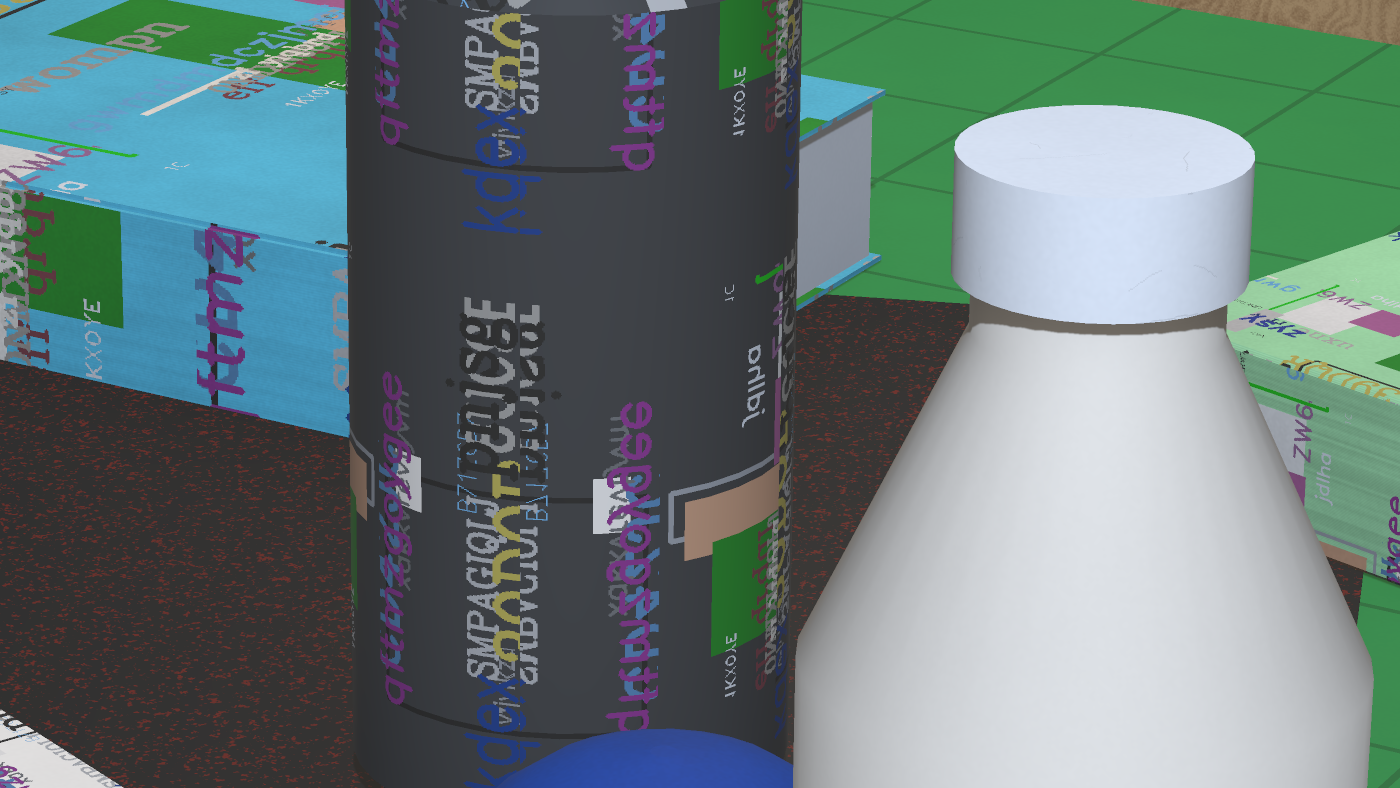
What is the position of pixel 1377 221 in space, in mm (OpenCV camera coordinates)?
(136, -35, 1079)

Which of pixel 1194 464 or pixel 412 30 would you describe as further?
pixel 412 30

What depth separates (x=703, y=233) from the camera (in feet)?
2.512

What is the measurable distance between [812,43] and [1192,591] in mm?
667

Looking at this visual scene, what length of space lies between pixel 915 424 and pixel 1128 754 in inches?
1.69

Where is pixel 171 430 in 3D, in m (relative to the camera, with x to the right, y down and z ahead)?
(-0.095, 0.007, 0.960)

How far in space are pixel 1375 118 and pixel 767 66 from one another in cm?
40.0

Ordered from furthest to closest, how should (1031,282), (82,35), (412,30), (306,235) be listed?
(82,35)
(306,235)
(412,30)
(1031,282)

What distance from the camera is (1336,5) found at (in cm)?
130.1

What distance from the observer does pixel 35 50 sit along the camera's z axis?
1.056 metres

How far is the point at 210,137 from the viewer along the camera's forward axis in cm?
100.6

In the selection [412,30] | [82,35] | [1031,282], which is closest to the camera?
[1031,282]

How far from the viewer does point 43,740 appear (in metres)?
0.743

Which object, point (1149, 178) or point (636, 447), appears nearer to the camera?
point (1149, 178)

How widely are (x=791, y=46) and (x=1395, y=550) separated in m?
0.178

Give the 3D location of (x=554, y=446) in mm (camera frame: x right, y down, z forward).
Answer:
(-21, 8, 771)

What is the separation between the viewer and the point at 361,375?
0.789m

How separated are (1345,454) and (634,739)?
252 millimetres

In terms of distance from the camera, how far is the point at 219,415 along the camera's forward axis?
96.7cm

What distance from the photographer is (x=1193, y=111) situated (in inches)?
45.11

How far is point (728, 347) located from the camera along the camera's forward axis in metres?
0.775

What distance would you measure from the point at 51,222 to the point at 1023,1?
316 millimetres

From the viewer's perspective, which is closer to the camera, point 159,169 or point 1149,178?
point 1149,178
